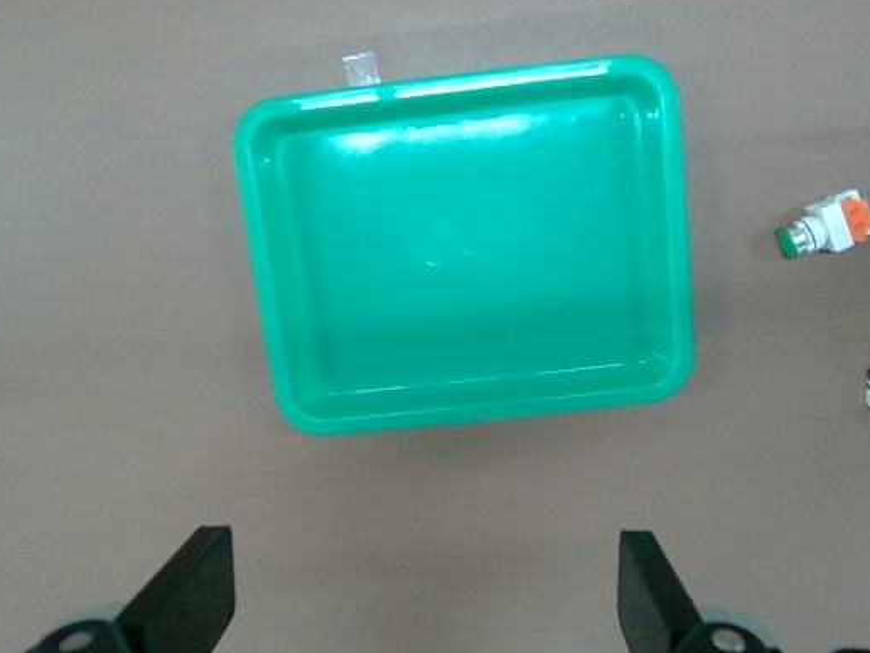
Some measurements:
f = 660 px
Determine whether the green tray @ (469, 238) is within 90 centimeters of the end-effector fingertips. yes
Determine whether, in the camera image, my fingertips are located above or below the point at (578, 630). above
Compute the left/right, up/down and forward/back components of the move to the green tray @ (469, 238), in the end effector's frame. right by 1.0 centimeters / up by 7.6 centimeters / forward by 36.6 centimeters
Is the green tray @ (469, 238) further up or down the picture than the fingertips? up
